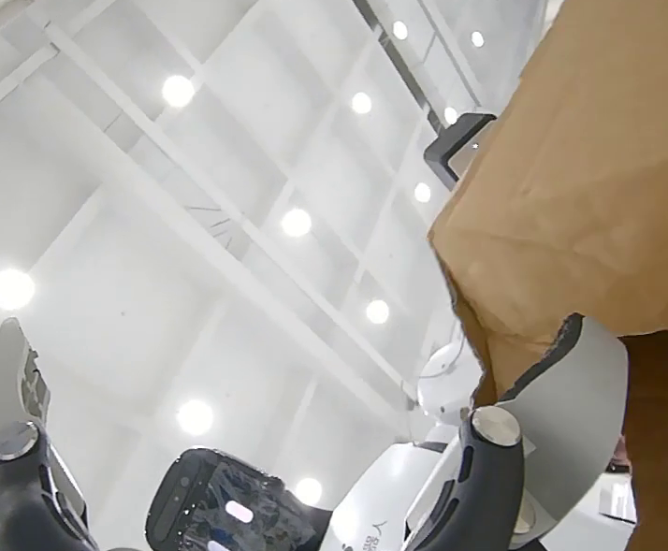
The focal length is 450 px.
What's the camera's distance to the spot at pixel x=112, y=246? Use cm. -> roughly 406.8 centimetres
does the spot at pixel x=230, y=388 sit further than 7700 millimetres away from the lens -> no
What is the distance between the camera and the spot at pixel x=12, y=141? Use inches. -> roughly 146.8 inches
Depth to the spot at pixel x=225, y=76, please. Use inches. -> roughly 191.2 inches
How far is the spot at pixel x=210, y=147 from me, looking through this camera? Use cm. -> roughly 469.5 centimetres
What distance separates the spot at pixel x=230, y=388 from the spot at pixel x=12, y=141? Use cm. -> roughly 313.0 centimetres
